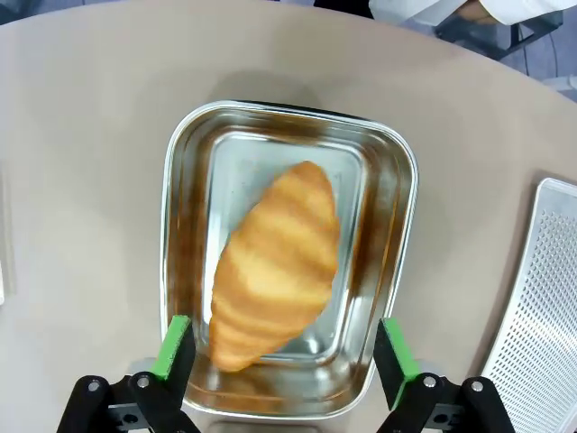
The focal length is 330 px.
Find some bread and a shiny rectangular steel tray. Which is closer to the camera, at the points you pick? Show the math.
Bread: pixel (277, 263), depth ≈ 16.9 cm
Shiny rectangular steel tray: pixel (229, 148), depth ≈ 19.8 cm
Compare the depths: 16.9 < 19.8
Closer to the camera: bread
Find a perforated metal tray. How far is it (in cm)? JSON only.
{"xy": [532, 363], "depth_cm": 27.4}
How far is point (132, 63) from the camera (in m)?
0.18
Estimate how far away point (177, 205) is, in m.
0.17
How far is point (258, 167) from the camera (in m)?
0.20
